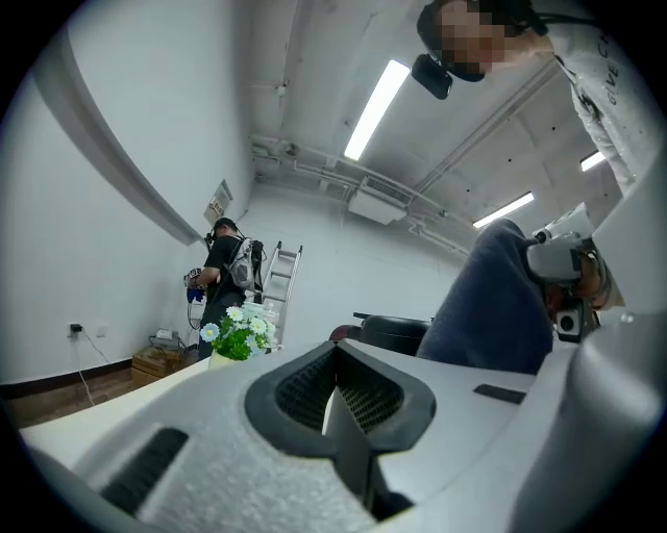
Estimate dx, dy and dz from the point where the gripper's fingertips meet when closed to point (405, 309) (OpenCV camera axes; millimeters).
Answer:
(1440, 841, 2831)

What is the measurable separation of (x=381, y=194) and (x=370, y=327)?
108.17 inches

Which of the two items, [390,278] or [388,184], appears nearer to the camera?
[388,184]

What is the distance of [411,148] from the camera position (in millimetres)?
1922

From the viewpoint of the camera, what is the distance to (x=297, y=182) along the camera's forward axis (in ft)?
9.485

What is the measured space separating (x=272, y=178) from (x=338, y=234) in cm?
167.5

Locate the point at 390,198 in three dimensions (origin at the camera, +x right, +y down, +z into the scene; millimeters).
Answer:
(973, -1163, 2511)

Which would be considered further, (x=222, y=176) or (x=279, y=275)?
(x=279, y=275)

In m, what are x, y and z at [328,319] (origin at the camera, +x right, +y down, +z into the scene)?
(-0.084, 0.885, 2.504)

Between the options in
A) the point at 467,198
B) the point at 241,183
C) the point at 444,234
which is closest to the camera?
the point at 241,183

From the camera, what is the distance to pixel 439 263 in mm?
3468

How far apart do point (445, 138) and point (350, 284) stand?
109.24 inches

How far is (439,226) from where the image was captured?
10.537 feet

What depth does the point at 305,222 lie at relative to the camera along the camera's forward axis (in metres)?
2.796

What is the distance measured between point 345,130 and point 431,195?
6.654ft

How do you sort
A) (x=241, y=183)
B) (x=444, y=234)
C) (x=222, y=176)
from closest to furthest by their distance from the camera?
(x=222, y=176) < (x=241, y=183) < (x=444, y=234)

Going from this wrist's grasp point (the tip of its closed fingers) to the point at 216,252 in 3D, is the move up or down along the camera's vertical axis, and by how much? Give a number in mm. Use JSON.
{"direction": "up", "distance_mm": 146}

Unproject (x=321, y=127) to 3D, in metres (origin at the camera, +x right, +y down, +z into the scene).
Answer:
(-0.174, -1.943, 1.787)

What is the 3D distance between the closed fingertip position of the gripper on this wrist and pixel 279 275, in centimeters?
240.5

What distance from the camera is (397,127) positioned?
5.510ft

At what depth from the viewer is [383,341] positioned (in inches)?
5.97

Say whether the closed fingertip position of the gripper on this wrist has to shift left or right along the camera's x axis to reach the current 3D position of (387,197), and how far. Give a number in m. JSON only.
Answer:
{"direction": "right", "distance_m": 0.907}

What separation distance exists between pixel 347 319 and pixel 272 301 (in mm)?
1266

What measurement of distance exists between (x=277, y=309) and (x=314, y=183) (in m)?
2.504

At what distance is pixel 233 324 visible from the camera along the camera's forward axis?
11.37 inches

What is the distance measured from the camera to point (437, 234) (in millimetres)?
2974

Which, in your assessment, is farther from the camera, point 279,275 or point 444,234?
point 444,234
